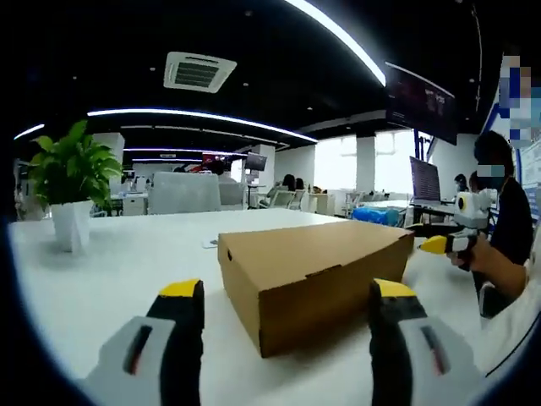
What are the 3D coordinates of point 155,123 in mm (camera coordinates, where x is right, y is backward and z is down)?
(-3497, -3574, -2229)

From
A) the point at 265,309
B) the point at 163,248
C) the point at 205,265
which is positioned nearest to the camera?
the point at 265,309

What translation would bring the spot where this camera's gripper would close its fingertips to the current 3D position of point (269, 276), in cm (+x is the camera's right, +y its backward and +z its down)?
(-0.8, -0.5, 0.4)

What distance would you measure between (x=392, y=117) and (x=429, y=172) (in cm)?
41.3

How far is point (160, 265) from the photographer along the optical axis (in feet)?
0.94

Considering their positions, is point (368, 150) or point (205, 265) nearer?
point (205, 265)

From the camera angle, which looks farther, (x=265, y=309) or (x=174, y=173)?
(x=174, y=173)

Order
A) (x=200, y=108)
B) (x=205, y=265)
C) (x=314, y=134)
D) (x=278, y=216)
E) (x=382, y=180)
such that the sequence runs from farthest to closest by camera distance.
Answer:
1. (x=314, y=134)
2. (x=382, y=180)
3. (x=200, y=108)
4. (x=278, y=216)
5. (x=205, y=265)

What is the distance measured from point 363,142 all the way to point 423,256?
5.33m

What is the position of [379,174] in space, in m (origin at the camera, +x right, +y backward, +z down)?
(2.779, -4.587, -0.886)

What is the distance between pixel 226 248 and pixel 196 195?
965 millimetres

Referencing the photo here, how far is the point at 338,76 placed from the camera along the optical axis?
242.9cm

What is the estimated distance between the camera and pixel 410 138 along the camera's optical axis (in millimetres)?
3737

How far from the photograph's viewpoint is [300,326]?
0.14 meters

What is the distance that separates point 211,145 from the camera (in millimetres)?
5875

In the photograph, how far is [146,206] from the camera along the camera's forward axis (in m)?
2.27

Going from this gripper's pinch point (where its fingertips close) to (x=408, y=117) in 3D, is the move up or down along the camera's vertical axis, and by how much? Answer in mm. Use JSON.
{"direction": "up", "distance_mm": 505}

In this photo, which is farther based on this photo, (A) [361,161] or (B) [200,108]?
(A) [361,161]

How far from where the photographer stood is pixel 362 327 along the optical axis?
0.17 meters

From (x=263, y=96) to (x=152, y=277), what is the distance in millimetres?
3809

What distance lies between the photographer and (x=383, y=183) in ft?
14.77

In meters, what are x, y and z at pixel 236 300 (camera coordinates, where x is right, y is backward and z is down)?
(-0.055, -0.180, 0.111)

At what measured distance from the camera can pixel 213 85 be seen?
211.9 centimetres

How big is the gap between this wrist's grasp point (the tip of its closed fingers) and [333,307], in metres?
0.08

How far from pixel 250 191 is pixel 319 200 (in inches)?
82.13

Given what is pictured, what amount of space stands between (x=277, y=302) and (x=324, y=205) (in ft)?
16.97

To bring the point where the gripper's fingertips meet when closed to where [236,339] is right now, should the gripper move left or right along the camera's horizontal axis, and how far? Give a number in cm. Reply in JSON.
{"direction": "left", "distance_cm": 4.9}
